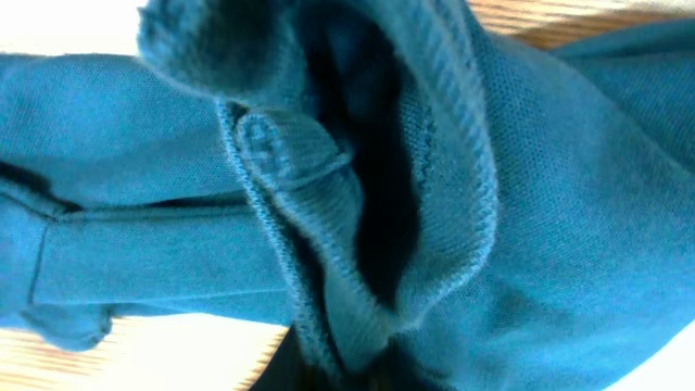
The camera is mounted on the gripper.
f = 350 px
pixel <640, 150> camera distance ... 11.1 cm
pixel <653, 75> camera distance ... 12.2 cm
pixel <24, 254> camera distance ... 14.2 cm
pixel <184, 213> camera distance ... 14.0 cm
